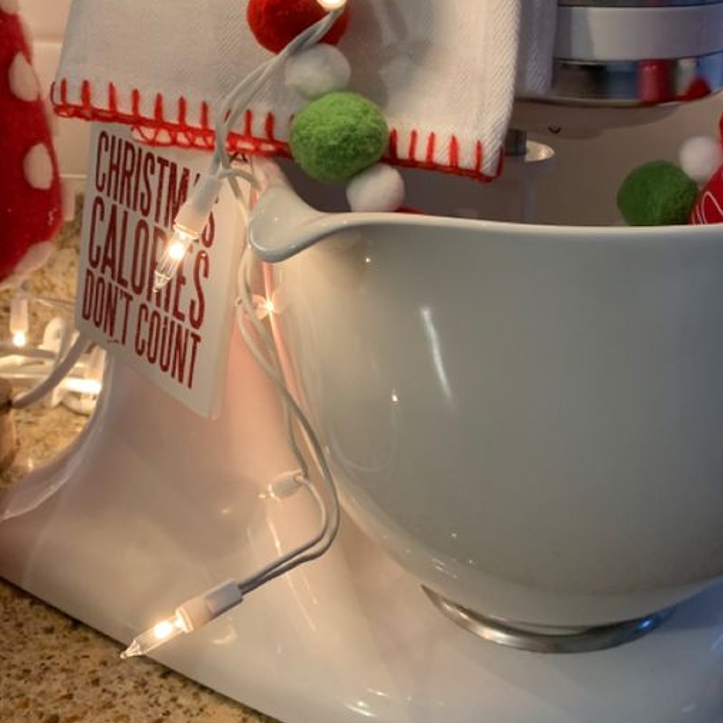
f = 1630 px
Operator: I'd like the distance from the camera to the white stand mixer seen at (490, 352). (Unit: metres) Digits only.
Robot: 0.528
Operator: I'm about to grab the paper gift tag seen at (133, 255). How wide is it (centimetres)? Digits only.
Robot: 6.8
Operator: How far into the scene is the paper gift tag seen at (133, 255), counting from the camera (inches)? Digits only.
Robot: 26.7
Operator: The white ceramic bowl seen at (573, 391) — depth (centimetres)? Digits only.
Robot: 52.7
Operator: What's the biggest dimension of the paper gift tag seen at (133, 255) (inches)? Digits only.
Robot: 4.8
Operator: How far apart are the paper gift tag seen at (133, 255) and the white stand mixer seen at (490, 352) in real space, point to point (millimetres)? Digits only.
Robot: 211
